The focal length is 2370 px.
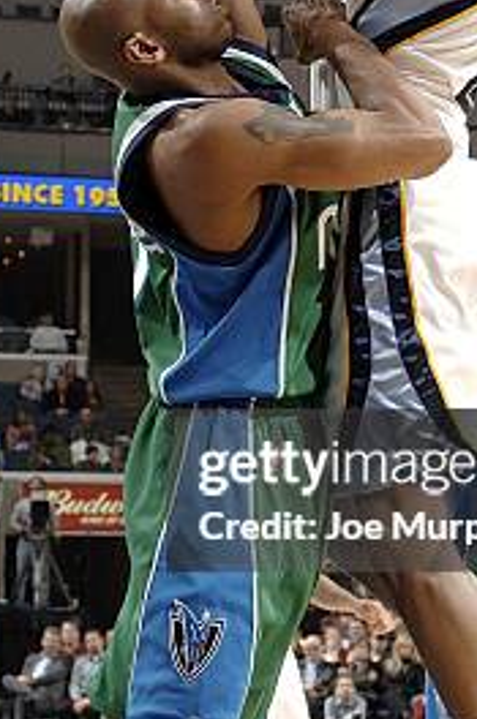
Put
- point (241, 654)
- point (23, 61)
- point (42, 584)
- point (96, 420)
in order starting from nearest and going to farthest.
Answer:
point (241, 654)
point (42, 584)
point (96, 420)
point (23, 61)

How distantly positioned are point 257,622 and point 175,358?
60 cm

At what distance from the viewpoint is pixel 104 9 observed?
479 cm

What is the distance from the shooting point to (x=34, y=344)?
3164cm

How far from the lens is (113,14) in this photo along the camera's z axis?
4.79 meters

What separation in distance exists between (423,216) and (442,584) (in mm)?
799

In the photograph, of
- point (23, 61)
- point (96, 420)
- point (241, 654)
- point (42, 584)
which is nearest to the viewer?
point (241, 654)

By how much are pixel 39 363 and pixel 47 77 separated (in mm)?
5672

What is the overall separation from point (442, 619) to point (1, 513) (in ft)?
67.9

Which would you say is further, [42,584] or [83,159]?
[83,159]

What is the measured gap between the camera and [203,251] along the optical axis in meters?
4.83

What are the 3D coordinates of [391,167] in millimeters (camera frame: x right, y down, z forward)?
(306, -385, 4729)

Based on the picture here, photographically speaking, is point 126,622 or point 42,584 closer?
point 126,622

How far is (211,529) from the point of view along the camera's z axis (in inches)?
186

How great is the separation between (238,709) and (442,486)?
2.61 feet

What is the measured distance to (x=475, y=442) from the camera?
5.25m

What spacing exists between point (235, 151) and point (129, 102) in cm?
46

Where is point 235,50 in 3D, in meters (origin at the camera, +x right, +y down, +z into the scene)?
(-0.01, -0.67, 5.09)

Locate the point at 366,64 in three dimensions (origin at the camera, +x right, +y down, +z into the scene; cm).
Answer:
(27, -62, 492)

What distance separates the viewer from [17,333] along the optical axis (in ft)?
104

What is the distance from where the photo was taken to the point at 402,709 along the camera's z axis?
21.6 meters

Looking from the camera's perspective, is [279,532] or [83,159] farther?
[83,159]

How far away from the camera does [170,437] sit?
4.88 meters
